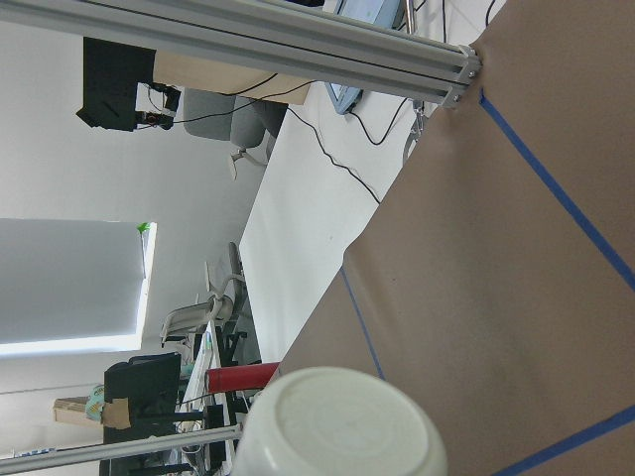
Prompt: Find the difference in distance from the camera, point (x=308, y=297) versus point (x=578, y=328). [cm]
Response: The gap is 79 centimeters.

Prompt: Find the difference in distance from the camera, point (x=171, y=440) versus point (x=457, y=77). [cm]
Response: The gap is 73 centimeters.

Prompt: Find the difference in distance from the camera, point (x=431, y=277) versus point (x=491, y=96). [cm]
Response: The gap is 9 centimeters.

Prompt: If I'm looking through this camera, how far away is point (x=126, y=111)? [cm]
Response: Roughly 115 centimeters from the viewpoint.

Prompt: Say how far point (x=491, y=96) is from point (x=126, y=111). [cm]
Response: Somewhere around 93 centimeters.

